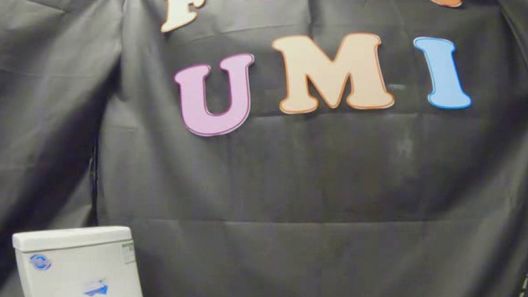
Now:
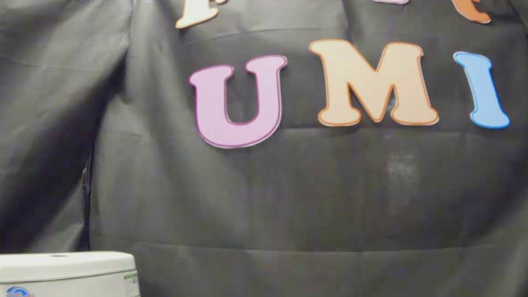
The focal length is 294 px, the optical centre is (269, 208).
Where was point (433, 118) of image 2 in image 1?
[388, 102]
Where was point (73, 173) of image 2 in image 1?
[81, 163]
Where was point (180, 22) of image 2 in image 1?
[164, 27]
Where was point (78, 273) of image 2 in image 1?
[86, 242]
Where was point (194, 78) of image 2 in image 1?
[178, 77]
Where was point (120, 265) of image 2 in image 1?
[119, 235]
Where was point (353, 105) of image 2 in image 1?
[311, 94]
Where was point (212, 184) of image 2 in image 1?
[196, 168]
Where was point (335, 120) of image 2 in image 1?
[294, 108]
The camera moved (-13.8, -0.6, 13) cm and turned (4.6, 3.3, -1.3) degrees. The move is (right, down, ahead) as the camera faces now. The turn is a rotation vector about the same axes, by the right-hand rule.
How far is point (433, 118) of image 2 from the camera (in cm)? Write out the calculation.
In image 1: (388, 102)
Lens distortion: too large to triangulate
Depth: about 70.3 cm
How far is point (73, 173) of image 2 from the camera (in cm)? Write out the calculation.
In image 1: (81, 163)
Lens distortion: too large to triangulate
Depth: about 79.6 cm
